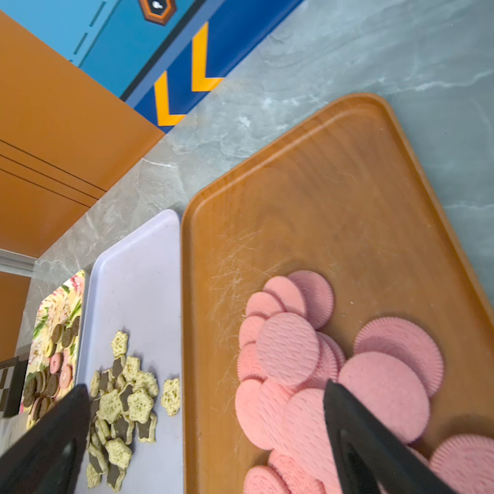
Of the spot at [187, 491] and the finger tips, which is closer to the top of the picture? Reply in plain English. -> The finger tips are nearer the top of the picture than the spot at [187, 491].
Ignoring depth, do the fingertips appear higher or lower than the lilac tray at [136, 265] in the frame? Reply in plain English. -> The fingertips are lower in the frame.
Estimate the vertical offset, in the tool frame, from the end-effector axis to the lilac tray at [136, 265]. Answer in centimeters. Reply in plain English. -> The up/down offset of the lilac tray at [136, 265] from the tool axis, in gripper coordinates, is 11.7 cm down.
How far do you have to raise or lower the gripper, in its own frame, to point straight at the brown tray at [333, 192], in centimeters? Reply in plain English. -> The up/down offset of the brown tray at [333, 192] from the tool axis, in the gripper frame, is 2.3 cm up.
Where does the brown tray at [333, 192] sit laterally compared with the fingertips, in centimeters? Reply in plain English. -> The lateral offset of the brown tray at [333, 192] from the gripper fingertips is 9.8 cm to the right.
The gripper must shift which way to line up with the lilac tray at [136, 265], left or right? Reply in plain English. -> To reach the lilac tray at [136, 265], the hand has to go left.
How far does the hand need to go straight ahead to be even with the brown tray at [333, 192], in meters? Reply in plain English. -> In the pointing direction, the distance still to close between the jaws and the brown tray at [333, 192] is 0.150 m.
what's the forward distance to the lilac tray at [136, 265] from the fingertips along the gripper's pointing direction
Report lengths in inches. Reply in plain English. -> The remaining forward travel before the fingers are even with the lilac tray at [136, 265] is 10.9 in.
